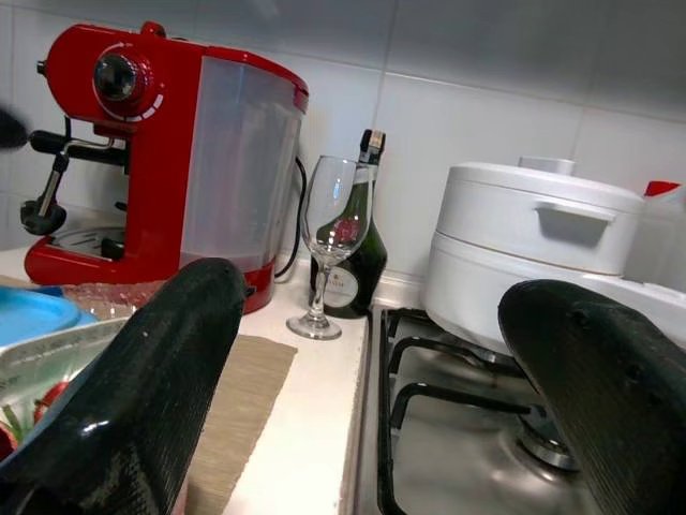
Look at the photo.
Measured from the camera, the farther of the red coffee machine at [161, 161] and the beige mat at [241, 414] is the red coffee machine.
Measured from the camera, the farther of the spot at pixel [307, 336] and the spot at pixel [642, 361] is the spot at pixel [307, 336].
Measured from the camera, the farther of the spot at pixel [293, 133] and the spot at pixel [219, 474] is the spot at pixel [293, 133].
Measured from the camera, the farther of the spot at pixel [601, 27] and the spot at pixel [42, 247] is the spot at pixel [601, 27].
The vector from the red coffee machine at [161, 161] to the beige mat at [241, 414] has a length of 265 millimetres.
The spot at pixel [443, 339] sits 503 millimetres from the camera.
